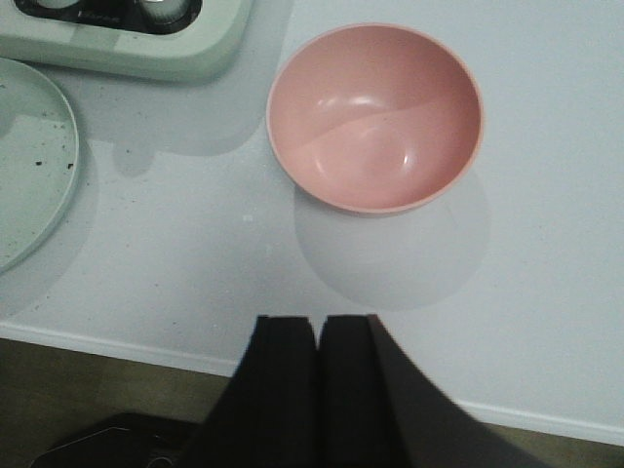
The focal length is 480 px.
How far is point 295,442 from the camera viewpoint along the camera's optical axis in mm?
71

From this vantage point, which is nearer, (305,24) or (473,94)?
(473,94)

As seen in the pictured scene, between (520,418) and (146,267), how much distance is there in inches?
10.20

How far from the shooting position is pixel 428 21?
39.4 centimetres

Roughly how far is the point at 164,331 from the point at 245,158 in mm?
136

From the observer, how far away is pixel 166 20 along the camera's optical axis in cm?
32.5

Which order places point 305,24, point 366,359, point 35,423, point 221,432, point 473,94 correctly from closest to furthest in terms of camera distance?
point 221,432
point 366,359
point 473,94
point 305,24
point 35,423

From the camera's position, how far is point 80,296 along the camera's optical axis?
32.9 cm

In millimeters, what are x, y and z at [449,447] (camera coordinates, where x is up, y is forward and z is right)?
(-31, 67, 19)

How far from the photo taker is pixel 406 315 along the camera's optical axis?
31.6 cm

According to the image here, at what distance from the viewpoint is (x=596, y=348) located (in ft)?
1.00

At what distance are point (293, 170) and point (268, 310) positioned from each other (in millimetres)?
98

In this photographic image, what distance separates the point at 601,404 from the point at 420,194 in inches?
6.57

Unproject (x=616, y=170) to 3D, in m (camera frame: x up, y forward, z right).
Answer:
(0.037, 0.344, 0.218)

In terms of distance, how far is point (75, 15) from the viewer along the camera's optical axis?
33.2 cm

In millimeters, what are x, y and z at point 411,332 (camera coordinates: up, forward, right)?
(-72, 312, 67)

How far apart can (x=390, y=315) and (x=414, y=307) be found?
0.02m

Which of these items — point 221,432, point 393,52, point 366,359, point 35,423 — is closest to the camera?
point 221,432

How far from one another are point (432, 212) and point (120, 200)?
0.23m

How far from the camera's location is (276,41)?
39.3 centimetres

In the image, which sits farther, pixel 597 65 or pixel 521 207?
pixel 597 65

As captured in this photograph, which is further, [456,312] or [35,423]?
[35,423]

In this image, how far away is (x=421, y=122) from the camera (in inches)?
13.13
